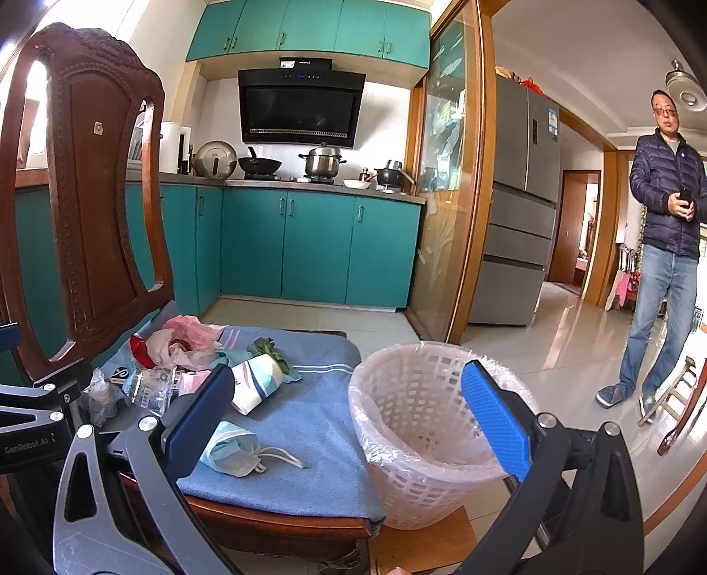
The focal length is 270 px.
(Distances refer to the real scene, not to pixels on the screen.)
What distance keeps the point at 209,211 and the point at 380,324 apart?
124.1 cm

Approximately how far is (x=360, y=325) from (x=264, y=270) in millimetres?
705

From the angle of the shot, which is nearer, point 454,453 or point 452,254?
point 454,453

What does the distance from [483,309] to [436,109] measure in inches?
55.45

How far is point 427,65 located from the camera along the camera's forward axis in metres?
1.425

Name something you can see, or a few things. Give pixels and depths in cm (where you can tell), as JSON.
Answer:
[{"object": "face mask", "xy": [234, 449], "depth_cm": 22.1}, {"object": "person", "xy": [667, 248]}, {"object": "white lined basket", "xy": [424, 398], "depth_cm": 46.2}, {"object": "grey fridge", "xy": [517, 212], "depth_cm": 154.2}]

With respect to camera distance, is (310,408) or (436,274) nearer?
(310,408)

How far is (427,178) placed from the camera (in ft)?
5.480

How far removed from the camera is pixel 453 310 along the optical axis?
47.61 inches

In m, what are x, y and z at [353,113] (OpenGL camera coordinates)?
(0.021, 1.280, -1.722)

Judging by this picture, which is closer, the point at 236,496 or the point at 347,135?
the point at 236,496

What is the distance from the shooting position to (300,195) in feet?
5.193

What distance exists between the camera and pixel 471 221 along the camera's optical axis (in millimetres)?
1093

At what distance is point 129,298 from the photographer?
36.7cm

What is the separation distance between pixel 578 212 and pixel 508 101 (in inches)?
142.24

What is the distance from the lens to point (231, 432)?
0.744ft

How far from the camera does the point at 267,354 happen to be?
41.8 cm

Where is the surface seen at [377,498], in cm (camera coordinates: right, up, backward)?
(2.8, -22.1, -22.0)
